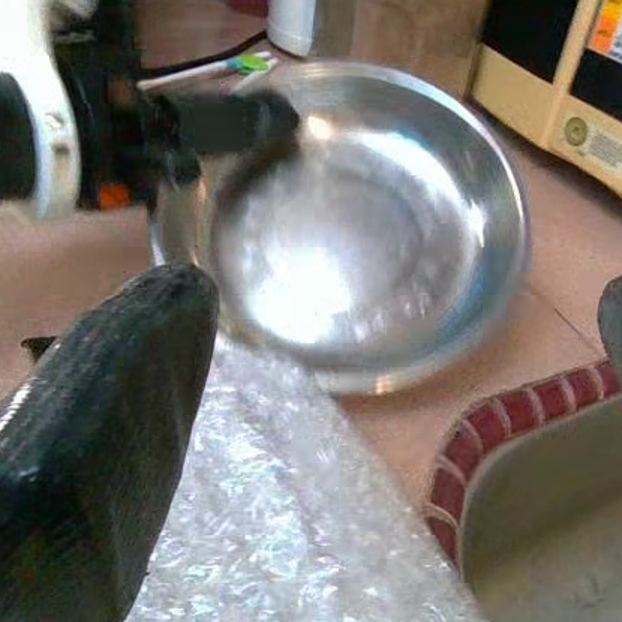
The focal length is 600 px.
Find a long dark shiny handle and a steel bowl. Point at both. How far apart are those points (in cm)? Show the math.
Long dark shiny handle: pixel (35, 525), depth: about 5.3 cm
Steel bowl: pixel (367, 257), depth: about 27.7 cm
Gap in the image plane: about 3.5 cm
Depth gap = 27.7 - 5.3 = 22.4 cm
Straight-line distance = sqrt(gap in the image plane^2 + depth gap^2) = sqrt(3.5^2 + 22.4^2) = 22.7 cm
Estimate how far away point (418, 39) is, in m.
0.433
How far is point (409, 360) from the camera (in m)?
0.246
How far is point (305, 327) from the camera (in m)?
0.257
